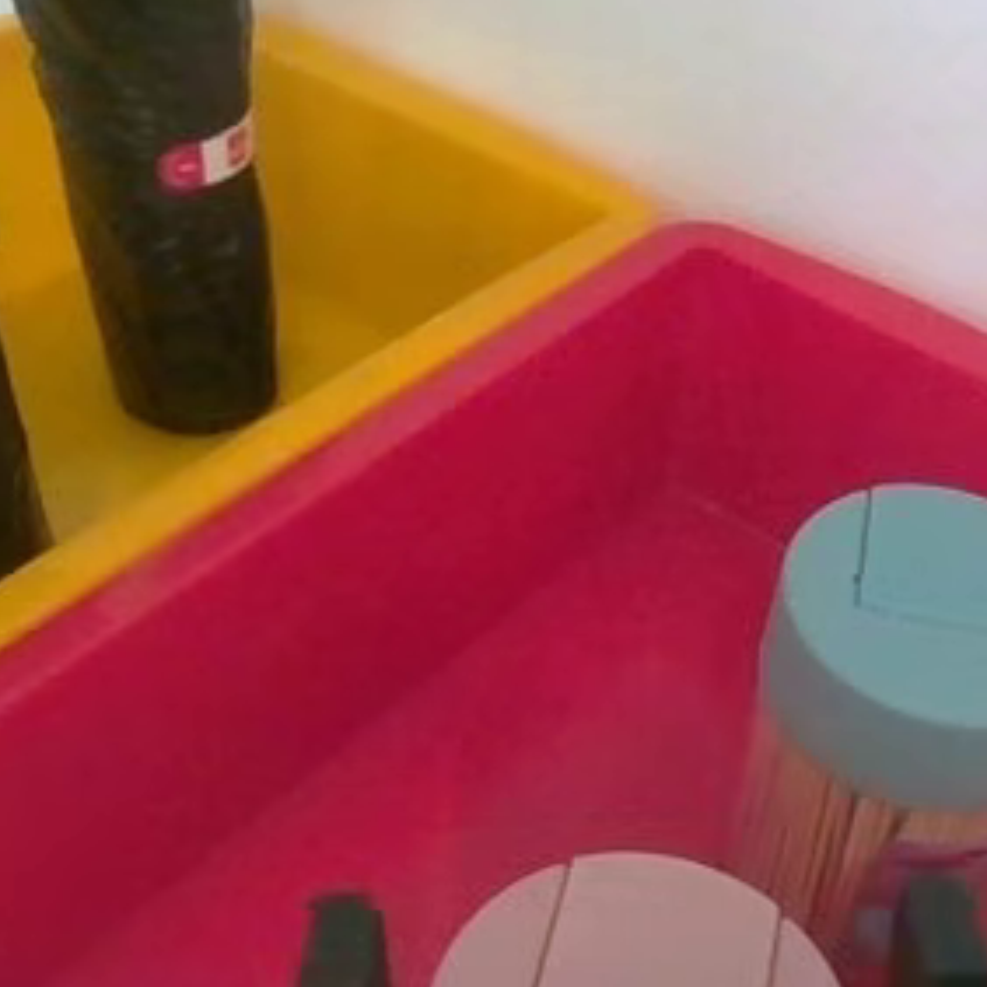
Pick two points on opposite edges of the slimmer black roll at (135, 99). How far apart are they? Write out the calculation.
Physical size ≈ 4.2 cm
Edges: (51, 121), (251, 71)
Size in the image = √((251 − 51)² + (121 − 71)²) = 206 px
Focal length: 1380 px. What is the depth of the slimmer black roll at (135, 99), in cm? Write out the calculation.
Depth = focal length × physical size ÷ size in the image = 1380 × 4.2 ÷ 206 = 28.1 cm
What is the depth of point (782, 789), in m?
0.214
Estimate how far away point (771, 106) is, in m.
0.289
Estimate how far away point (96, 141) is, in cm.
27.9
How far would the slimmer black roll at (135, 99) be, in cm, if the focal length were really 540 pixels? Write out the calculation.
Depth = focal length × physical size ÷ size in the image = 540 × 4.2 ÷ 206 = 11.0 cm
